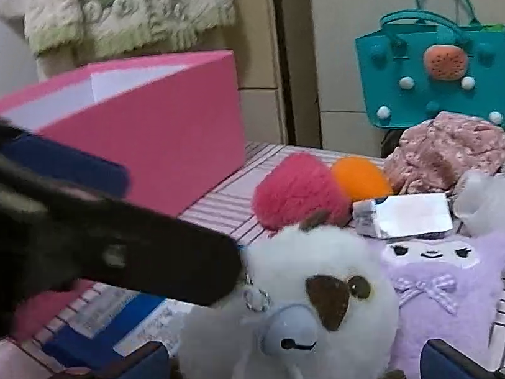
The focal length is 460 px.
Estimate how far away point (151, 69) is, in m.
0.401
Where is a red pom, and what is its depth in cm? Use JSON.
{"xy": [301, 187], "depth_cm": 29.0}
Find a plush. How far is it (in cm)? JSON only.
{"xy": [360, 179], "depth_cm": 29.5}
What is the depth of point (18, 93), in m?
0.408
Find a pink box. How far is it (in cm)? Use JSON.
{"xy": [163, 117], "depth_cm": 31.7}
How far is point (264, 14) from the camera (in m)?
1.147
